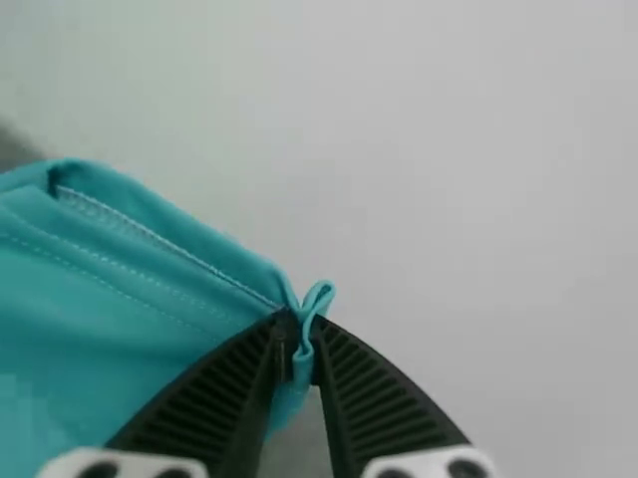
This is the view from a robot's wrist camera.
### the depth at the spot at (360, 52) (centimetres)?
Around 27.5 cm.

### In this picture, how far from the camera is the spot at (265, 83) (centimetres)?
27.5 cm, roughly.

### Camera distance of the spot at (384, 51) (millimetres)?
The depth is 276 mm.

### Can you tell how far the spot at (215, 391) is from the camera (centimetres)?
Its depth is about 9.3 cm.

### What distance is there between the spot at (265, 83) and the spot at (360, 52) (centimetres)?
The distance is about 6.0 cm.

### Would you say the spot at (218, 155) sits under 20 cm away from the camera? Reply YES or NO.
NO

